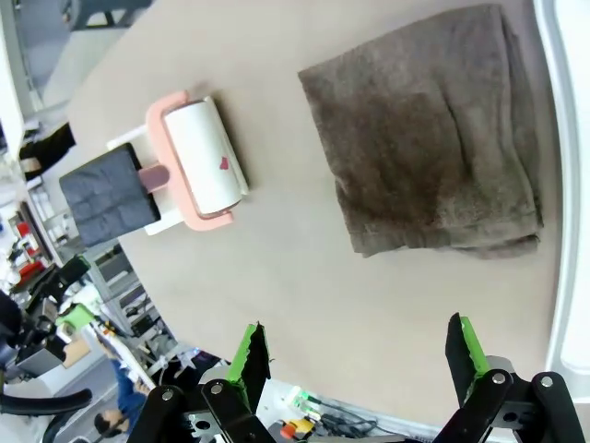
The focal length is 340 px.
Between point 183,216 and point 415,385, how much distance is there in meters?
0.319

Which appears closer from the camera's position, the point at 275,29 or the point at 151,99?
the point at 275,29

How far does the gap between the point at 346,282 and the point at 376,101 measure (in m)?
0.185

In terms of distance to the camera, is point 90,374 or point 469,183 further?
point 90,374

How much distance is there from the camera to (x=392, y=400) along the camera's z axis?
0.389 metres

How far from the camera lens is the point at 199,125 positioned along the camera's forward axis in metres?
0.287

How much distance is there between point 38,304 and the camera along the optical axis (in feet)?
0.892

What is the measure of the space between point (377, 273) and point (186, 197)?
0.193 m

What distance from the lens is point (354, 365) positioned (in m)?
0.396

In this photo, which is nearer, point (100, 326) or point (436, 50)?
point (436, 50)

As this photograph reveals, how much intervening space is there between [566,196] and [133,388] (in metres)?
2.893

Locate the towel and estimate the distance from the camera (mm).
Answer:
(432, 129), 200 mm

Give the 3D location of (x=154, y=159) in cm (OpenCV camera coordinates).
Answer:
(-13.1, -7.0, 30.3)

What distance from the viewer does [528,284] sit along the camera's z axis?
216 mm

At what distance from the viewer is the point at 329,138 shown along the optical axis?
24.9cm

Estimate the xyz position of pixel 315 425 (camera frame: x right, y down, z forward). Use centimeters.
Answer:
(7.3, 54.8, 84.2)

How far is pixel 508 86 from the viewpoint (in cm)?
15.3

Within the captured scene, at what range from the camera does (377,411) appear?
42.2 centimetres
